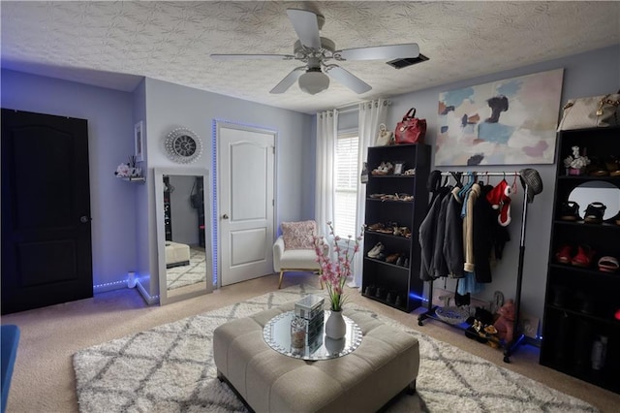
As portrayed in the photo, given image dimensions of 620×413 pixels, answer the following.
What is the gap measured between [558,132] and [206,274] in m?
3.72

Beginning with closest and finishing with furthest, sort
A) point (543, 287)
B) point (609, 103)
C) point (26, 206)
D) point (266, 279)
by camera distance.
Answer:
1. point (609, 103)
2. point (543, 287)
3. point (26, 206)
4. point (266, 279)

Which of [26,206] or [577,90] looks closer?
[577,90]

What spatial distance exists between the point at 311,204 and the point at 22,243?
3.45 m

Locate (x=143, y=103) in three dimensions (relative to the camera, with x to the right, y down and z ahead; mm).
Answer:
(-1770, -1099, 3205)

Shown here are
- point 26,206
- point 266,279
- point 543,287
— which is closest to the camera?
point 543,287

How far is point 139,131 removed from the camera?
11.1 ft

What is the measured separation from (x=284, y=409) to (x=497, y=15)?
8.20 feet

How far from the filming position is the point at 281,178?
14.7ft

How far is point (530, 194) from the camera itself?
7.75 feet

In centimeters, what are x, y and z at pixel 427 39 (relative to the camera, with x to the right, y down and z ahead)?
(84, -120, 215)

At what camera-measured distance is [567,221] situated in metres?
2.21

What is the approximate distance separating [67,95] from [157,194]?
145cm

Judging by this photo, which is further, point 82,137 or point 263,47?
point 82,137

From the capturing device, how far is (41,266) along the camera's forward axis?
3.20 metres

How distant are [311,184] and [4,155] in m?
3.55

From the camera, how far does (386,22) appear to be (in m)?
1.93

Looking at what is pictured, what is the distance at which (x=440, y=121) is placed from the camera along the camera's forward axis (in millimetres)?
3188

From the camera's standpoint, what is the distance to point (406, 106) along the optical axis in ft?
11.5

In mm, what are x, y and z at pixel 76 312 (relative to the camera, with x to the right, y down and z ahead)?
(-2423, 1099, 3115)

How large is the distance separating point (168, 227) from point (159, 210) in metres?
0.21

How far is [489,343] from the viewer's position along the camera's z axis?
103 inches
